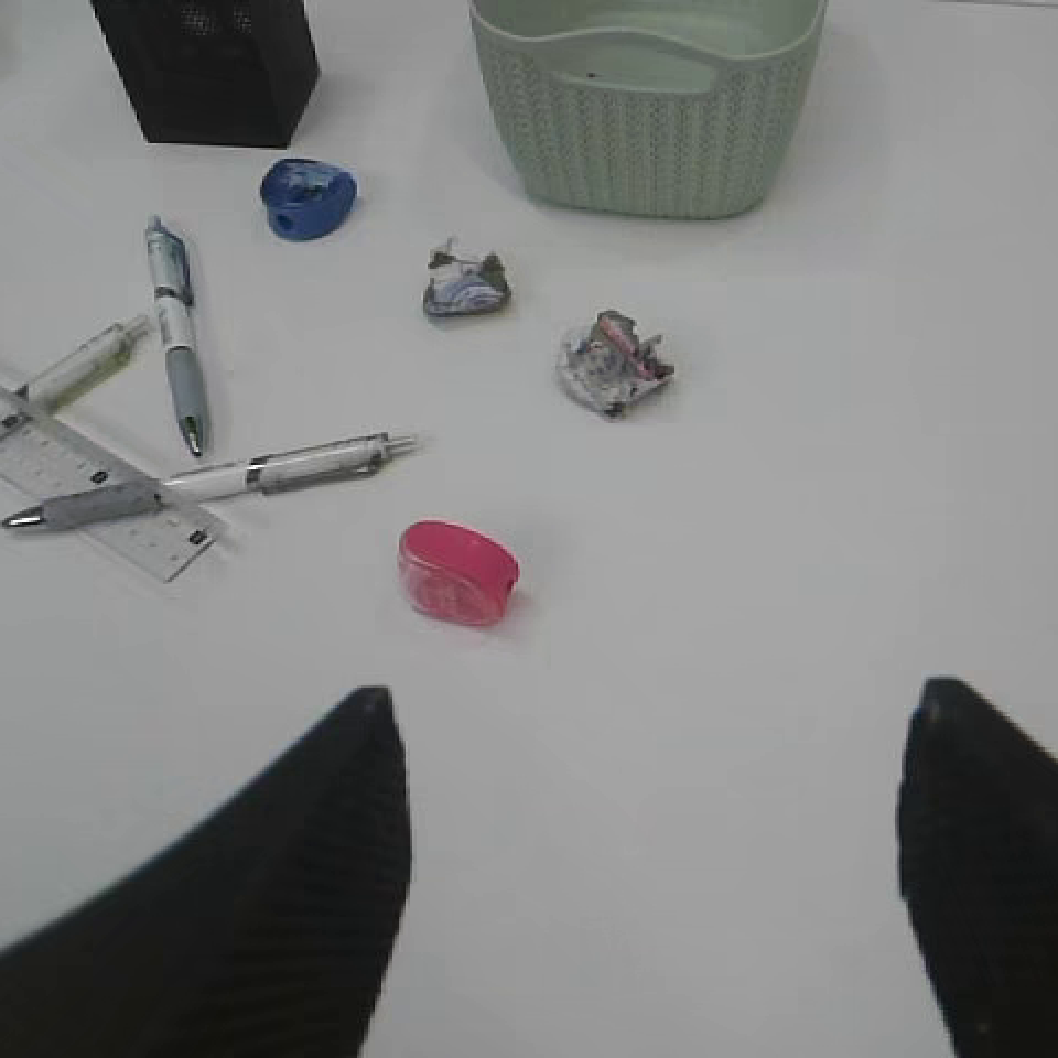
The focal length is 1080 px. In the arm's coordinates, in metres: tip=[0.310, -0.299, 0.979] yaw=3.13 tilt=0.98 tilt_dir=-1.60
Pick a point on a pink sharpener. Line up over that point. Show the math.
Pink sharpener: pixel (461, 569)
Where the gripper would land: (624, 984)
Error right in the picture ≈ -0.053 m
Error up in the picture ≈ 0.122 m
Picture right, in the arm's axes = (cos(yaw), sin(yaw)) = (cos(3.13), sin(3.13)) = (-1.000, 0.012)
Picture up, in the arm's axes = (-sin(yaw), cos(yaw)) = (-0.012, -1.000)
Move = error right × picture right + error up × picture up = -0.053 × (-1.000, 0.012) + 0.122 × (-0.012, -1.000) = (0.052, -0.123) m
Goal = tip + move = (0.310, -0.299) + (0.052, -0.123) = (0.362, -0.422) m
Length of the move = √(0.052² + (-0.123)²) = 0.134 m
Already lined up (within 0.02 m)? 0.134 ≥ 0.02, so no
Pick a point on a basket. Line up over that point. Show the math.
Basket: pixel (651, 104)
Where the gripper would land: (624, 984)
Error right in the picture ≈ 0.013 m
Error up in the picture ≈ 0.352 m
Picture right, in the arm's axes = (cos(yaw), sin(yaw)) = (cos(3.13), sin(3.13)) = (-1.000, 0.012)
Picture up, in the arm's axes = (-sin(yaw), cos(yaw)) = (-0.012, -1.000)
Move = error right × picture right + error up × picture up = 0.013 × (-1.000, 0.012) + 0.352 × (-0.012, -1.000) = (-0.017, -0.352) m
Goal = tip + move = (0.310, -0.299) + (-0.017, -0.352) = (0.293, -0.651) m
Length of the move = √((-0.017)² + (-0.352)²) = 0.352 m
Already lined up (within 0.02 m)? 0.352 ≥ 0.02, so no
